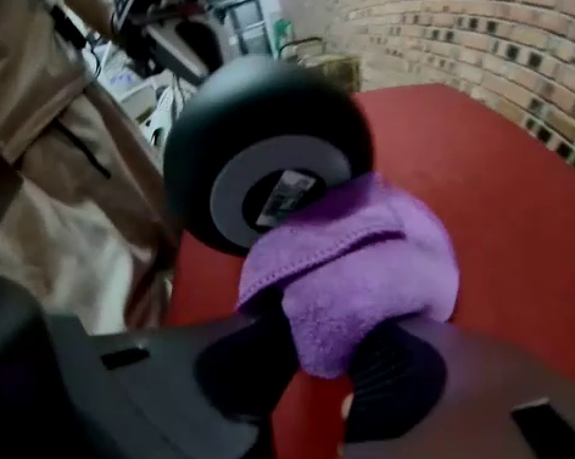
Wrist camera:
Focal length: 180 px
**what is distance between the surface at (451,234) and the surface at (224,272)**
219 millimetres.

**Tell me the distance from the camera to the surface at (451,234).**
127 millimetres.

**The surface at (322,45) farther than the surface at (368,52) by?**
555 millimetres.

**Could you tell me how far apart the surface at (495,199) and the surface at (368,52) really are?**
1412 millimetres.

